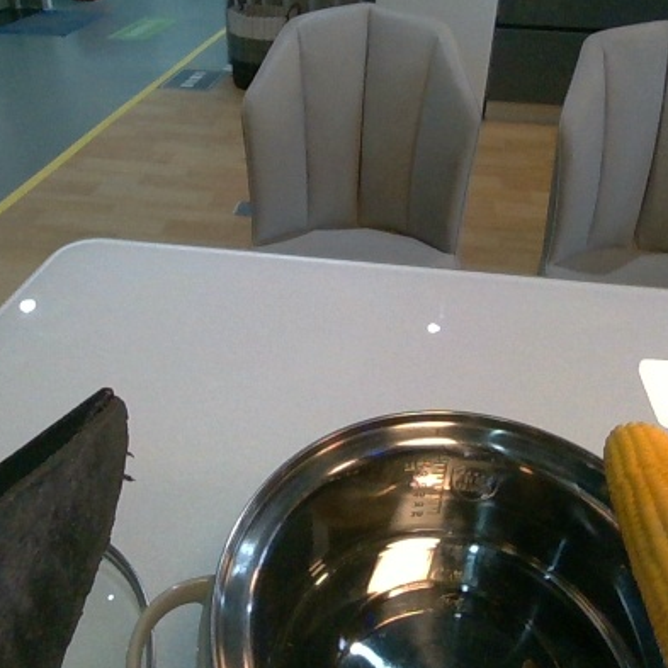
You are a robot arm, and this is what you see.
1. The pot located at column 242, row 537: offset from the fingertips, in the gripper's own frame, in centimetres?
5.7 cm to the left, then 21.1 cm down, then 14.7 cm forward.
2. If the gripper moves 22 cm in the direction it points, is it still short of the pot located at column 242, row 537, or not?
No.
